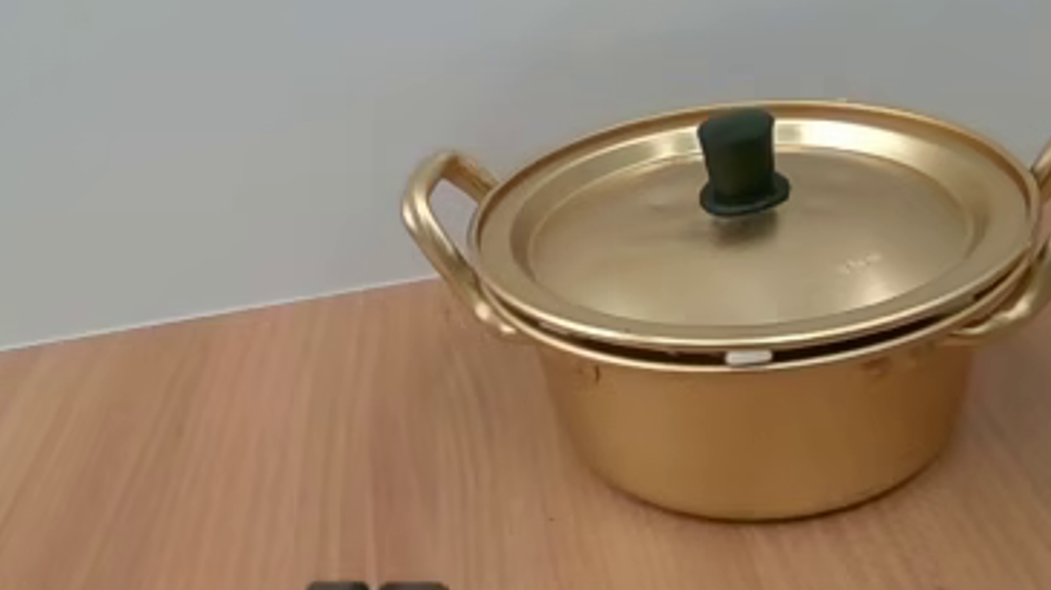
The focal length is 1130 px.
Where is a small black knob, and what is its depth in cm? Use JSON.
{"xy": [744, 185], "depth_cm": 32.8}
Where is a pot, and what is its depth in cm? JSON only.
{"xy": [755, 292], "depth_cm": 29.8}
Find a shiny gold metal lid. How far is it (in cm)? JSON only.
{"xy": [655, 234], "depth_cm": 33.2}
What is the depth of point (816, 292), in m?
0.29
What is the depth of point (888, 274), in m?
0.30
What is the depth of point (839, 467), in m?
0.31
